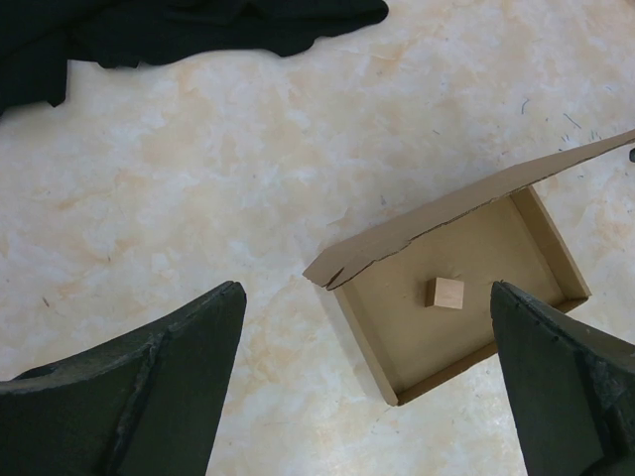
What's the distance to the surface at (x=315, y=419) from the camera position? No need to be exact. Tell me briefly.
Answer: The surface at (x=315, y=419) sits about 35 centimetres away.
Which of the surface at (x=219, y=42) and the surface at (x=228, y=393) is at the greater distance from the camera? Tell me briefly.
Answer: The surface at (x=219, y=42) lies farther out.
The surface at (x=515, y=89) closer than the surface at (x=305, y=362)? Write 1 for yes and 0 for no.
Answer: 0
